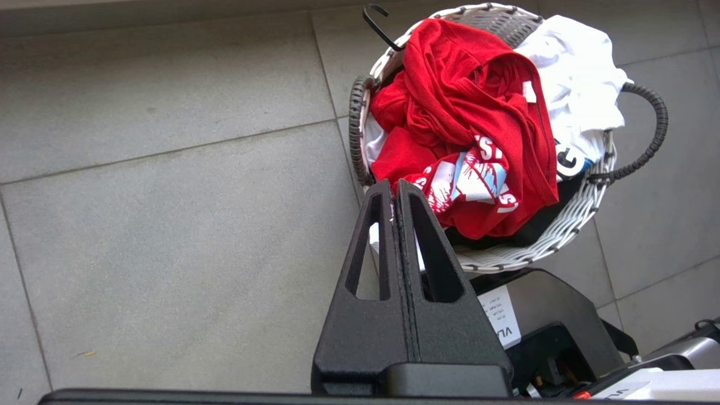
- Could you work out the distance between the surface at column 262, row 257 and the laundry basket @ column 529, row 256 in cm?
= 48.0
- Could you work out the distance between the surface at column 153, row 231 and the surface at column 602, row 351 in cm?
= 80.2
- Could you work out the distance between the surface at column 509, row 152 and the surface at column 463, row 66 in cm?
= 13.9
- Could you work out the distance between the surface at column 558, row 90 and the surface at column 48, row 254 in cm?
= 84.5
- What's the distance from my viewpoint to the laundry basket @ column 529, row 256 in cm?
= 50.5
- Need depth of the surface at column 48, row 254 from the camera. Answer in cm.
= 62.1
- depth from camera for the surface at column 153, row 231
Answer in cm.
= 67.1
